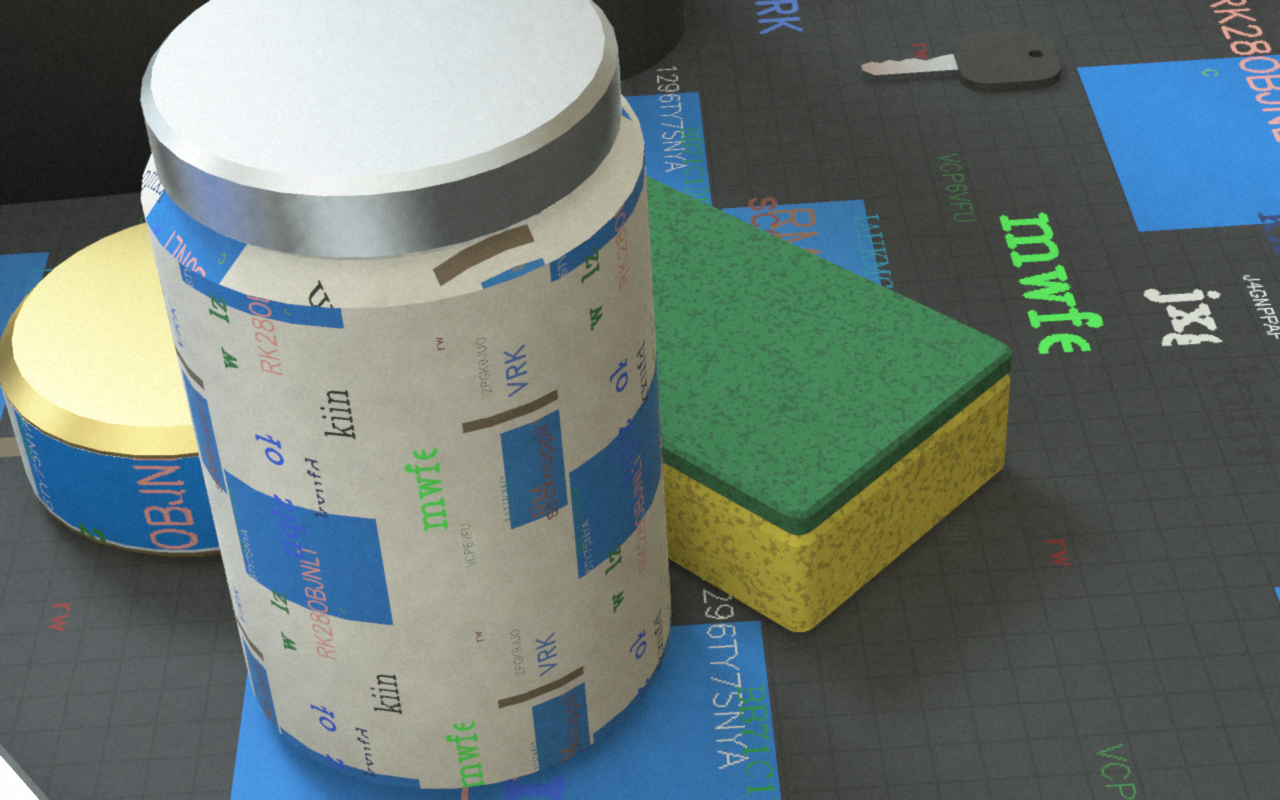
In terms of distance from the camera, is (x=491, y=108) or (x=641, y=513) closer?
(x=491, y=108)

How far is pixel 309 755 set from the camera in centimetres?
41.1

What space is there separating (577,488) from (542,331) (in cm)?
3.5

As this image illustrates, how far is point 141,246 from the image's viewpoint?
49.3cm

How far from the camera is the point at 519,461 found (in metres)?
0.361

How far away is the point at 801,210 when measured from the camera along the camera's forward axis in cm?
55.3

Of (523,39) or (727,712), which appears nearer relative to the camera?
(523,39)

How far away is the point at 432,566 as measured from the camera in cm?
36.9

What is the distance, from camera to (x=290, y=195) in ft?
1.080

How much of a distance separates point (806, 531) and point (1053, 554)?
0.062 m

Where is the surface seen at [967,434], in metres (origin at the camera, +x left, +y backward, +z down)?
(-0.066, -0.452, 0.007)

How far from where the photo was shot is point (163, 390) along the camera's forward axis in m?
0.452

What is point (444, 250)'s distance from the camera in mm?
338

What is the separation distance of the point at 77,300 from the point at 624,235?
0.551 feet

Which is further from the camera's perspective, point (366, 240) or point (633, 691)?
point (633, 691)

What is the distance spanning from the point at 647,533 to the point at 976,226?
0.583 feet

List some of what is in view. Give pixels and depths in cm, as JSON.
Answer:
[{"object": "jar", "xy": [419, 370], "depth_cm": 34.4}]

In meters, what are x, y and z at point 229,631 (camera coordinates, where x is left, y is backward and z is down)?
(0.082, -0.447, 0.046)
